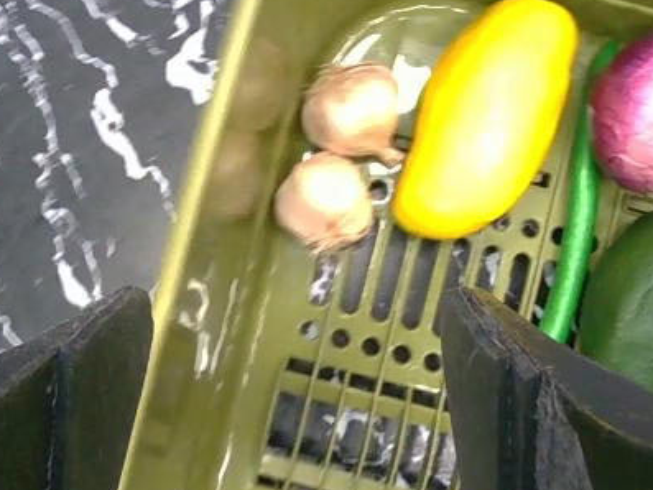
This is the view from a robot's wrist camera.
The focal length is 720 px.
The depth at the spot at (486, 451) is eleven centimetres.
Looking through the camera, the spot at (365, 379) is about thirty-six centimetres away.
Of the two, the spot at (338, 231) and the spot at (196, 73), the one nearest the camera is the spot at (338, 231).
The spot at (489, 275) is at a depth of thirty-six centimetres.
